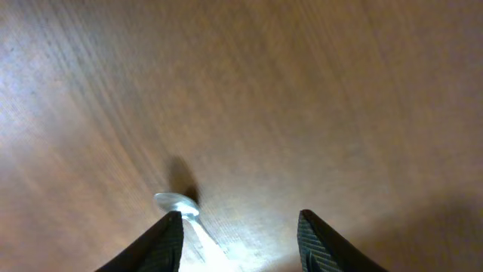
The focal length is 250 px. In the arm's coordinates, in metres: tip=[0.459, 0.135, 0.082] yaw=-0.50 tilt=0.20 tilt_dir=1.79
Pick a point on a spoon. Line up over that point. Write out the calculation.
Spoon: at (171, 201)
Spot straight below the gripper: (258, 147)
Error right in the image: about -0.069 m
Error up in the image: about -0.048 m
Image right, in the arm's axes = (cos(yaw), sin(yaw)) = (cos(-0.50), sin(-0.50)) = (0.878, -0.479)
Image up, in the arm's axes = (-sin(yaw), cos(yaw)) = (0.479, 0.878)
Move = error right * image right + error up * image up = -0.069 * (0.878, -0.479) + (-0.048) * (0.479, 0.878) = (-0.084, -0.009) m
Target = tip + move = (0.459, 0.135) + (-0.084, -0.009) = (0.375, 0.126) m
Distance to move = sqrt((-0.084)^2 + (-0.009)^2) = 0.084 m
Lined up to begin with (within 0.02 m)? 0.084 >= 0.02, so no
